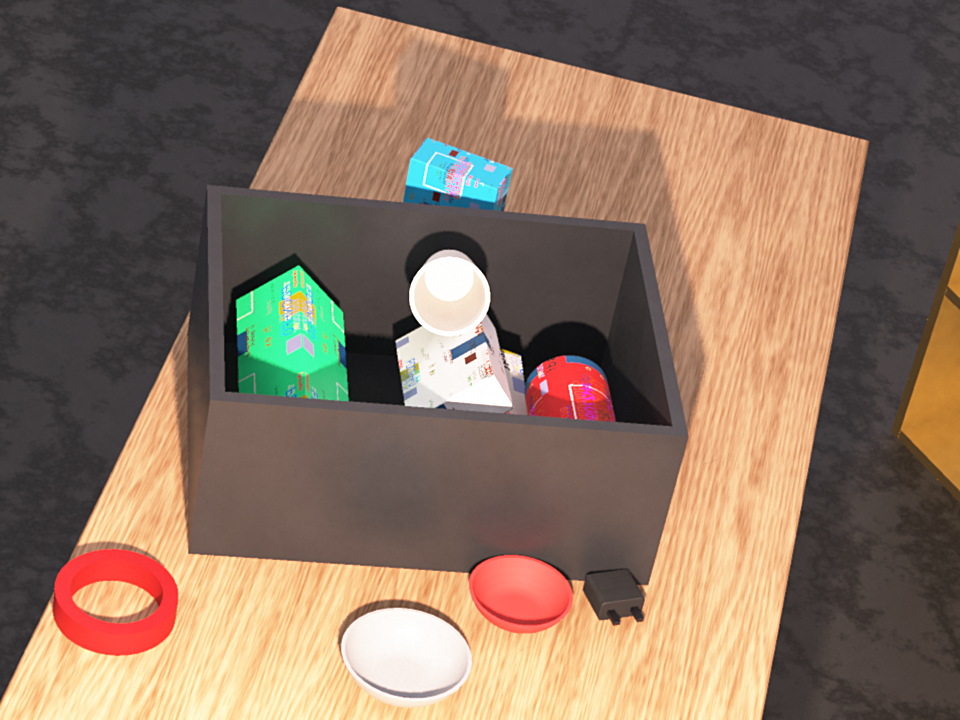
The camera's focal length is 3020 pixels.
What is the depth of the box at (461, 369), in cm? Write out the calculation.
Real span ~ 9.1 cm
Endpoints: (402, 381), (502, 362)
Span in pixels = sqrt((502 - 402)**2 + (381 - 362)**2) = 102 px
Depth = focal length * real span / span in pixels = 3020 * 9.1 / 102 = 269.4 cm
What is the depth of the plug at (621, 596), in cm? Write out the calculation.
Real span ~ 4.5 cm
Endpoints: (589, 601), (641, 594)
Span in pixels = sqrt((641 - 589)**2 + (601 - 594)**2) = 52 px
Depth = focal length * real span / span in pixels = 3020 * 4.5 / 52 = 261.3 cm
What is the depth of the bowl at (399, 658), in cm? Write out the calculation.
Real span ~ 10.5 cm
Endpoints: (343, 658), (471, 658)
Span in pixels = 471 - 343 = 128 px
Depth = focal length * real span / span in pixels = 3020 * 10.5 / 128 = 247.7 cm
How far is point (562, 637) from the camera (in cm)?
255.0
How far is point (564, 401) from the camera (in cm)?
258.7
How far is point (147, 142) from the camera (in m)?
4.168
